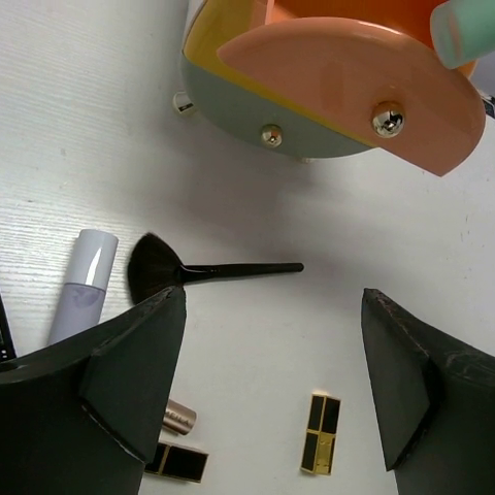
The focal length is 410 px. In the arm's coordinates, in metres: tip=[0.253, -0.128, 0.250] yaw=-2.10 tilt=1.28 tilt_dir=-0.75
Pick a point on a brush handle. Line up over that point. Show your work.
Brush handle: pixel (189, 272)
Going straight down, the gripper lands at: (108, 343)
Gap right in the image ≈ 0.060 m
Gap up in the image ≈ 0.068 m
Image right, in the arm's axes = (cos(yaw), sin(yaw)) = (cos(-2.10), sin(-2.10)) = (-0.505, -0.863)
Image up, in the arm's axes = (-sin(yaw), cos(yaw)) = (0.863, -0.505)
Move = gap right × image right + gap up × image up = 0.060 × (-0.505, -0.863) + 0.068 × (0.863, -0.505) = (0.028, -0.086) m
New position = tip + move = (0.253, -0.128) + (0.028, -0.086) = (0.281, -0.214) m
Length of the move = √(0.028² + (-0.086)²) = 0.090 m
Lined up to begin with (within 0.02 m)? 0.090 ≥ 0.02, so no
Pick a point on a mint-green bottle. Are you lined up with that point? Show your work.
Mint-green bottle: pixel (469, 28)
Going straight down, the gripper lands at: (108, 343)
Gap right in the image ≈ 0.076 m
Gap up in the image ≈ 0.133 m
Image right, in the arm's axes = (cos(yaw), sin(yaw)) = (cos(-2.10), sin(-2.10)) = (-0.505, -0.863)
Image up, in the arm's axes = (-sin(yaw), cos(yaw)) = (0.863, -0.505)
Move = gap right × image right + gap up × image up = 0.076 × (-0.505, -0.863) + 0.133 × (0.863, -0.505) = (0.076, -0.133) m
New position = tip + move = (0.253, -0.128) + (0.076, -0.133) = (0.329, -0.261) m
Length of the move = √(0.076² + (-0.133)²) = 0.153 m
Lined up (within 0.02 m)? 0.153 ≥ 0.02, so no
